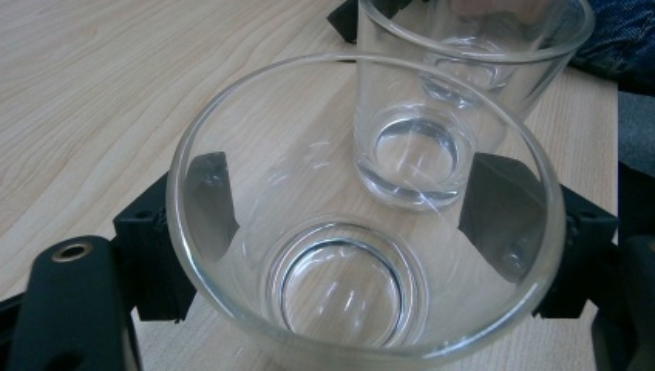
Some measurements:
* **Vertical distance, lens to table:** 13.4 cm
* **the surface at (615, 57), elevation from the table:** 2.1 cm
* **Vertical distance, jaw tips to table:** 5.1 cm
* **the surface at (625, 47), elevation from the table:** 2.8 cm
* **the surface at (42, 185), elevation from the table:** 0.0 cm
